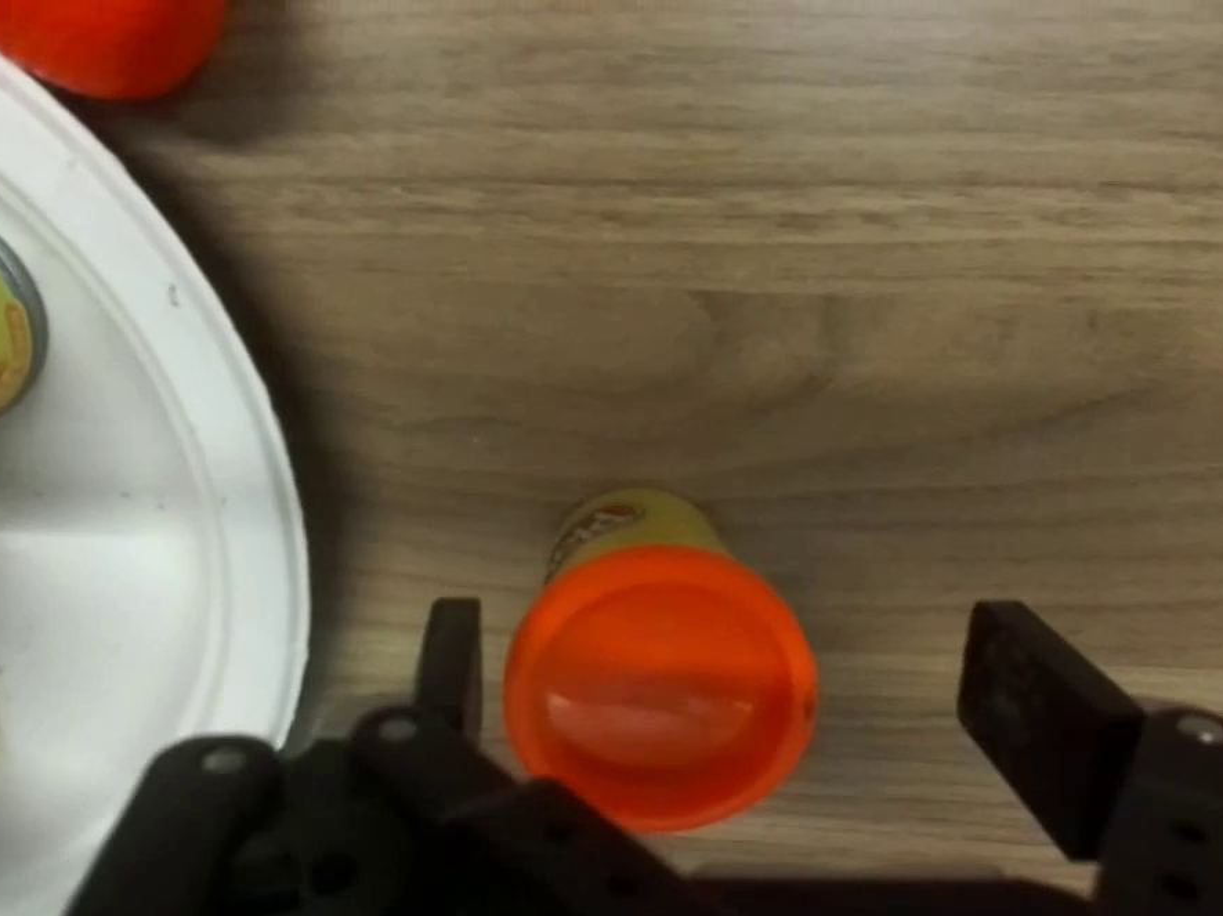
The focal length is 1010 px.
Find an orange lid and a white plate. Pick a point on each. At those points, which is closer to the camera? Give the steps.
Orange lid: pixel (659, 681), depth: about 16.2 cm
White plate: pixel (119, 592), depth: about 21.8 cm
Comparison: 16.2 < 21.8
Closer: orange lid
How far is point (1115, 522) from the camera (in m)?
0.210
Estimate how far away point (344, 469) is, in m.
0.209
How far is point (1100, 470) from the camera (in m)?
0.206
